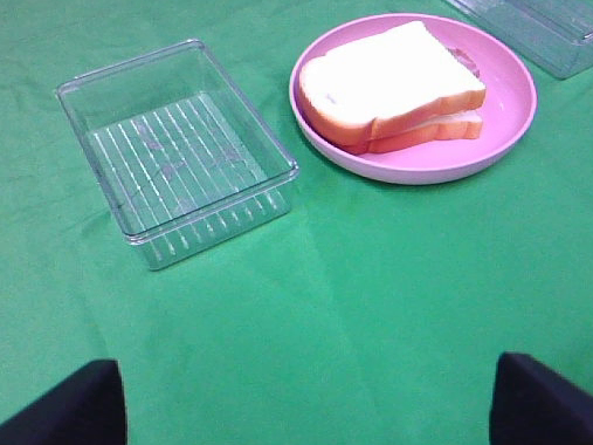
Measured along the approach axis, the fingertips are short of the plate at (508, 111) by 41.1 centimeters.
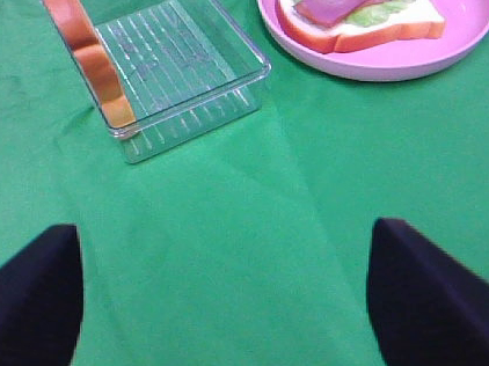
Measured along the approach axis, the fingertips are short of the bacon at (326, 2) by 40.0 centimeters.
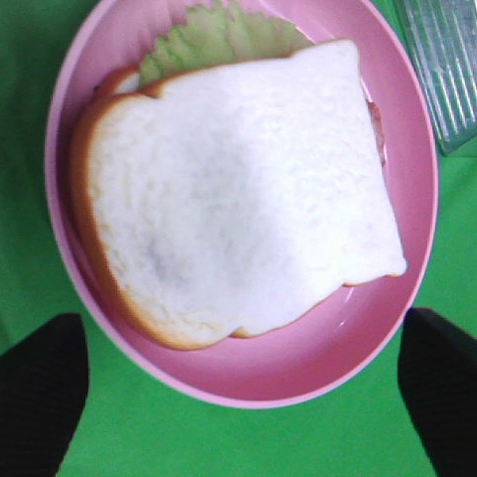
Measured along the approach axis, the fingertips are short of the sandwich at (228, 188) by 7.1 centimeters.
